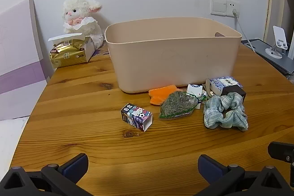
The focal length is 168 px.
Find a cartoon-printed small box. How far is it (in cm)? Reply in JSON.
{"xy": [136, 116], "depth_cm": 26.2}
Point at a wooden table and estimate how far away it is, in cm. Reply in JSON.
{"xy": [89, 148], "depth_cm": 25.2}
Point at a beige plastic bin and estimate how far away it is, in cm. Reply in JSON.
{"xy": [172, 54], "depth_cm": 27.4}
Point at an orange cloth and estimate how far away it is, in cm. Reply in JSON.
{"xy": [162, 93], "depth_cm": 30.2}
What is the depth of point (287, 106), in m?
0.28
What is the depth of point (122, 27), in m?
0.40
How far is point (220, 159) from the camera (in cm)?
21.8
